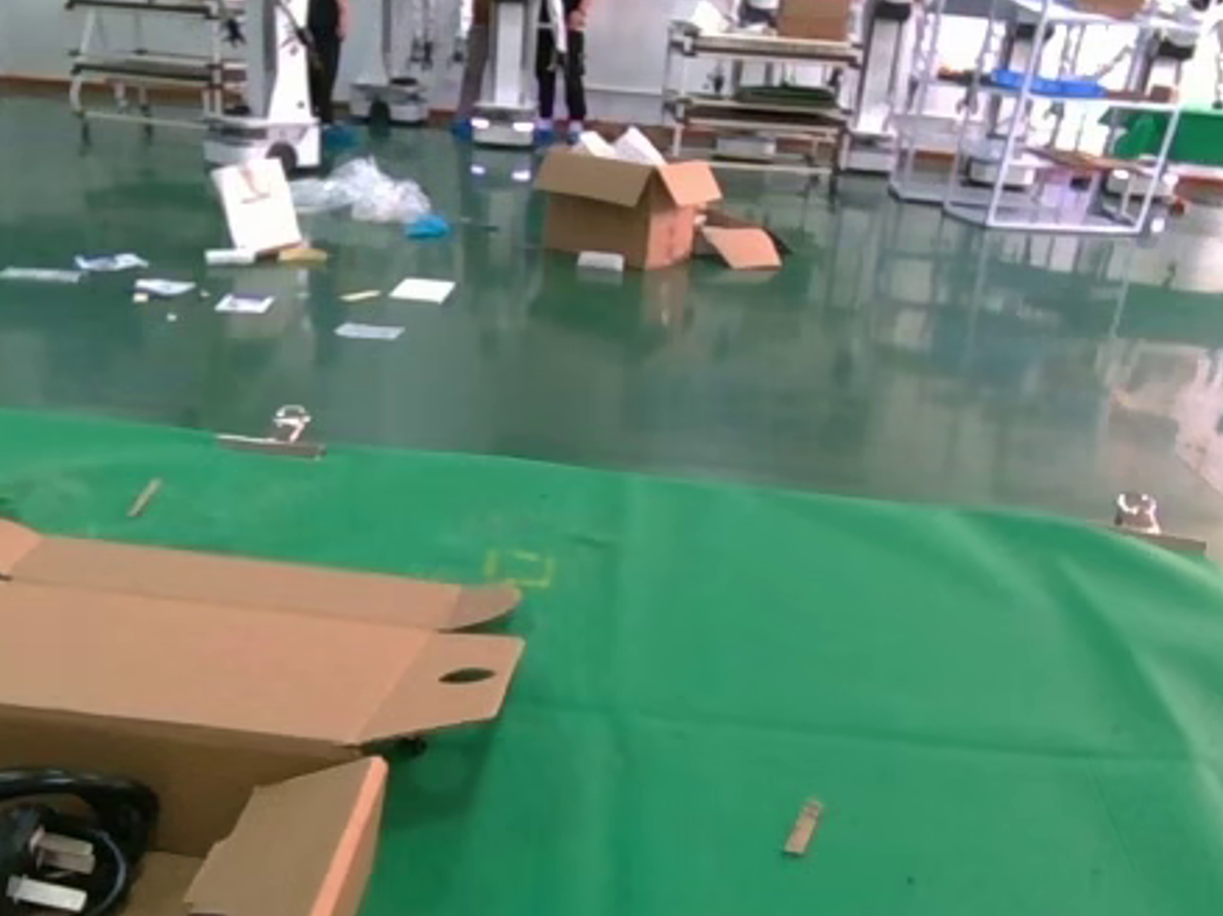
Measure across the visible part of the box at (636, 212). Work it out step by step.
Real span ≈ 54.3 cm
Edges: (548, 205), (693, 218)
Apparent span = √((693 - 548)² + (218 - 205)²) = 146 px
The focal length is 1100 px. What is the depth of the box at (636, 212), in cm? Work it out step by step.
Depth = focal length · real span / apparent span = 1100 · 54.3 / 146 = 409.1 cm
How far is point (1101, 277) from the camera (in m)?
4.384
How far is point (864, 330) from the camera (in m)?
3.656
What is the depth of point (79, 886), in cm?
37.0
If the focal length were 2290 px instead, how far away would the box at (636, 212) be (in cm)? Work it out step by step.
Depth = focal length · real span / apparent span = 2290 · 54.3 / 146 = 851.7 cm
